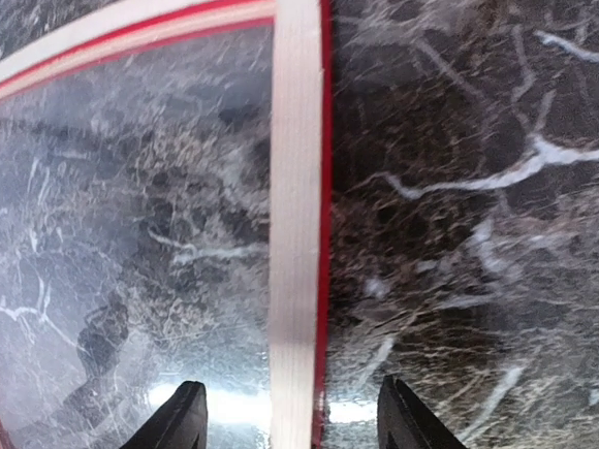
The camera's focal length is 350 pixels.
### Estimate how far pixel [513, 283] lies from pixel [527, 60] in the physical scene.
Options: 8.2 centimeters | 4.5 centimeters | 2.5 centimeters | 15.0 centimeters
8.2 centimeters

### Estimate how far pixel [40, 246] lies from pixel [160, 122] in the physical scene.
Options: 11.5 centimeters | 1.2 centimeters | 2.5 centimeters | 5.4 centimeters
11.5 centimeters

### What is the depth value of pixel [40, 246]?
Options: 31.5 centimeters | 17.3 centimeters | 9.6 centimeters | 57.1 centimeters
17.3 centimeters

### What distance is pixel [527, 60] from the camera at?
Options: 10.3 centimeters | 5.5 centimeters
10.3 centimeters

